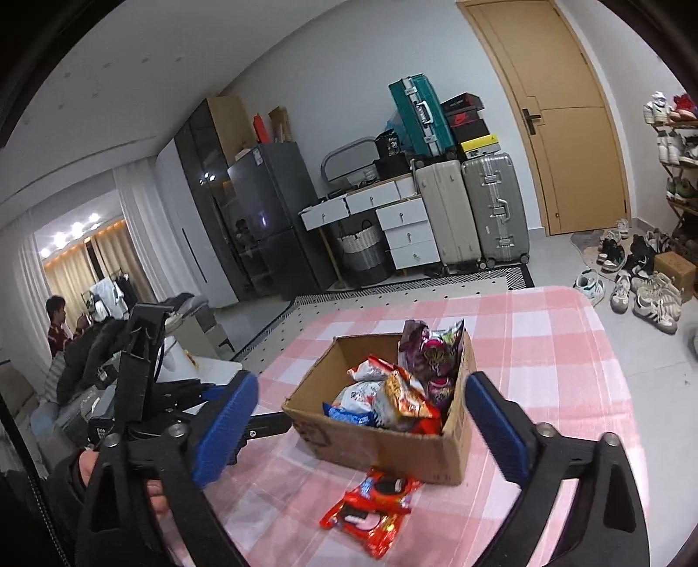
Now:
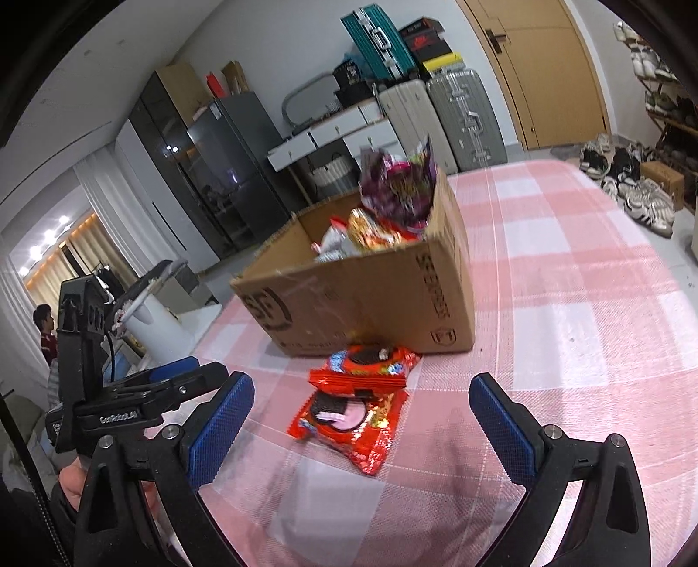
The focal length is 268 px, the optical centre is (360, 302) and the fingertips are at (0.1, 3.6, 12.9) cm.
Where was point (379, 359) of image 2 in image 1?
[395, 491]
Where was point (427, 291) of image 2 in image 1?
[435, 456]
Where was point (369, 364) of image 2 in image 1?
[387, 495]
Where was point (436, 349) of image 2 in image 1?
[434, 481]
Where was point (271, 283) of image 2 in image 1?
[319, 423]
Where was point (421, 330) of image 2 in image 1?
[427, 471]
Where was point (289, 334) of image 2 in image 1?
[325, 449]
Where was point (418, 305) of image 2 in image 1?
[427, 459]
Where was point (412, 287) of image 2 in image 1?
[426, 453]
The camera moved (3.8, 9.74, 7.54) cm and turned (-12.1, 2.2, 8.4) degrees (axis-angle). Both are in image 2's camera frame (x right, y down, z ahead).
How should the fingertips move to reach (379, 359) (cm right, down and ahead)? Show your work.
In image 1: (395, 491)
Lens distortion: too large to triangulate
Depth ~ 18.7 cm
Right of the camera = (x - centre x) * depth / focal length = (379 - 360) * 18.7 / 268 = 1.3 cm
Down from the camera = (y - centre y) * depth / focal length = (359 - 302) * 18.7 / 268 = 4.0 cm
From the fingertips = (right, down, depth) - fingertips = (1.3, 4.0, 18.7) - (0.1, 3.6, 12.9) = (1.2, 0.4, 5.8) cm
Is that point where the fingertips would close? no
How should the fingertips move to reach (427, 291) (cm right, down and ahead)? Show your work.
In image 1: (435, 456)
Lens distortion: too large to triangulate
Depth ~ 17.9 cm
Right of the camera = (x - centre x) * depth / focal length = (427 - 360) * 17.9 / 268 = 4.5 cm
Down from the camera = (y - centre y) * depth / focal length = (291 - 302) * 17.9 / 268 = -0.7 cm
From the fingertips = (right, down, depth) - fingertips = (4.5, -0.7, 17.9) - (0.1, 3.6, 12.9) = (4.4, -4.3, 5.0) cm
Is that point where the fingertips would close? no
